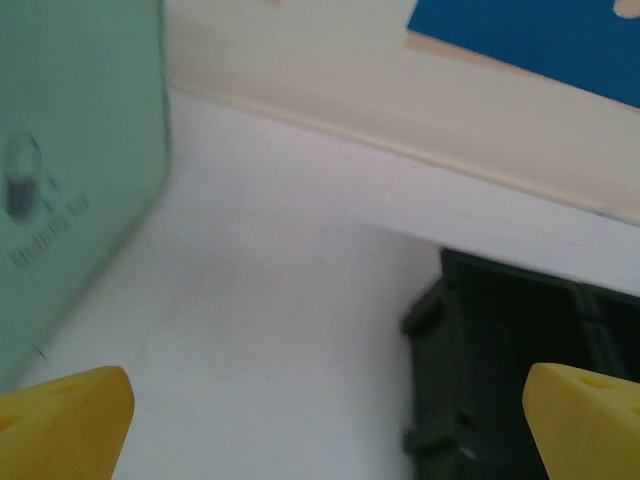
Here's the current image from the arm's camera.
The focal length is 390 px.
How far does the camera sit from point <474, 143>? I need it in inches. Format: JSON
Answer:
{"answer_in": 19}
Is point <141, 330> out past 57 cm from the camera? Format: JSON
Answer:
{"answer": false}
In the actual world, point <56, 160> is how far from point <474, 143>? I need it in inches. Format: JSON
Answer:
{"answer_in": 17}
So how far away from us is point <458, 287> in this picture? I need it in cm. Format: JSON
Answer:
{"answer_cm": 28}
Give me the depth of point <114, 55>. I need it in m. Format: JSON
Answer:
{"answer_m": 0.22}
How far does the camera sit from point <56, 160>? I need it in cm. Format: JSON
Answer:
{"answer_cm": 20}
